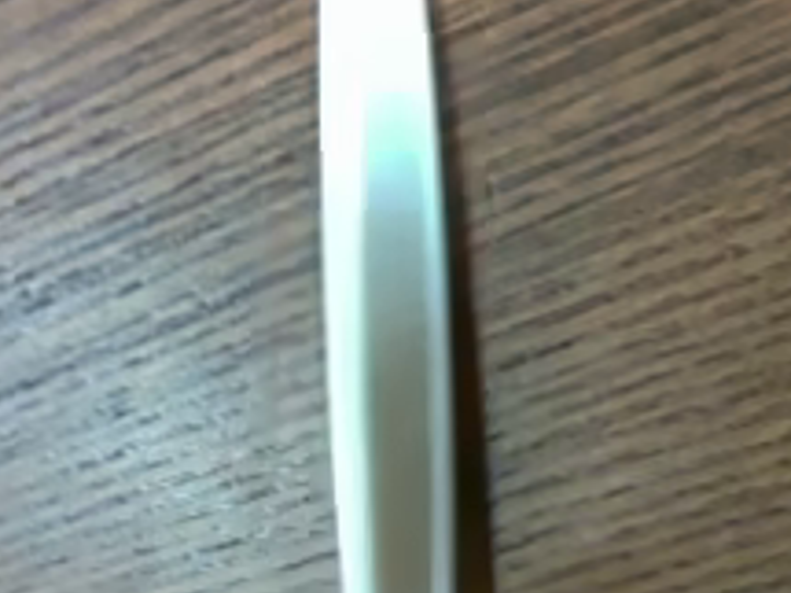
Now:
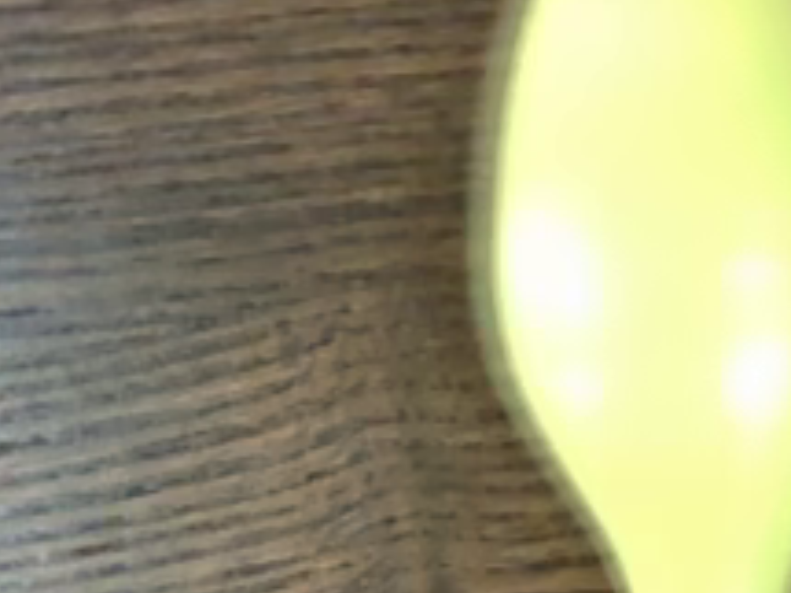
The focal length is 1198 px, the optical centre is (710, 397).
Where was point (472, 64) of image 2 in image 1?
out of view
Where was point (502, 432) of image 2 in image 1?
out of view
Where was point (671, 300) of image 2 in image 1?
out of view
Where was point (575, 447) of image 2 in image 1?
out of view
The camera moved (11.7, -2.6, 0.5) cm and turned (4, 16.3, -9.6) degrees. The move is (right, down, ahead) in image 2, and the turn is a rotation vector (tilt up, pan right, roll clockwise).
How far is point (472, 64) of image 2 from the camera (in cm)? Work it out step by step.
In image 1: out of view, so can't triangulate
Estimated depth ≈ 9.3 cm
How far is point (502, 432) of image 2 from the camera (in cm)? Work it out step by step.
In image 1: out of view, so can't triangulate
Estimated depth ≈ 9.5 cm
